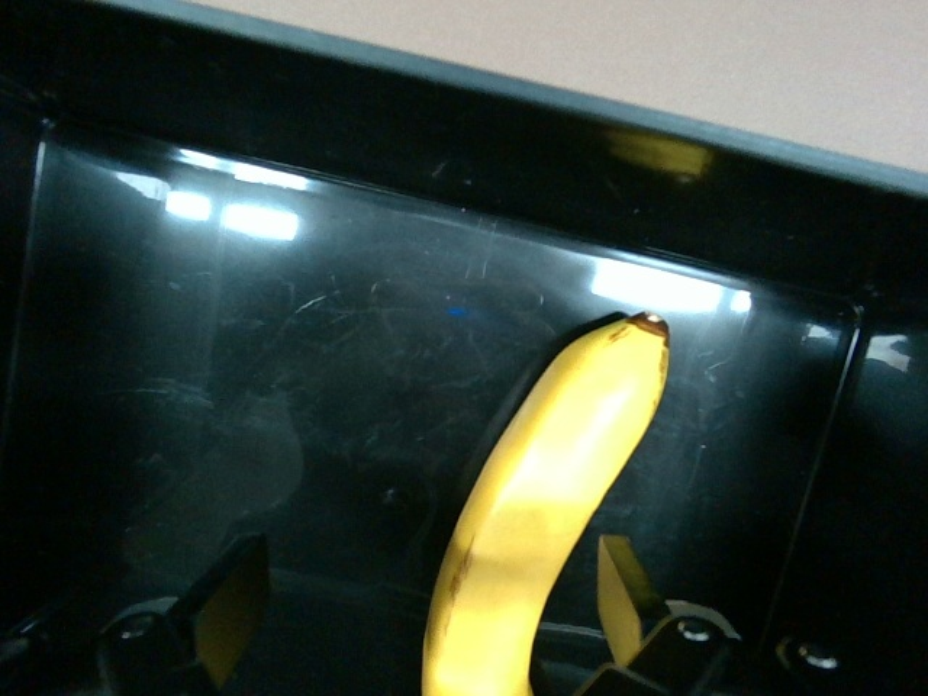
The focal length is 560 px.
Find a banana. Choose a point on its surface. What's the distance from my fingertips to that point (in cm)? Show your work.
Where the fingertips would meet: at (433, 566), depth ~ 16.4 cm
Banana: at (551, 493), depth ~ 16.8 cm
Forward = object depth - fingertip depth = 16.8 - 16.4 = 0.4 cm
Right of the fingertips ~ 3.5 cm
Down from the fingertips ~ -2.0 cm
Distance = sqrt(forward**2 + right**2 + down**2) = sqrt(0.4**2 + 3.5**2 + (-2.0)**2) = 4.1 cm
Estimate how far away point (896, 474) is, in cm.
17.4
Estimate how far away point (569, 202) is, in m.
0.164
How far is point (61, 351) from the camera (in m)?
0.204
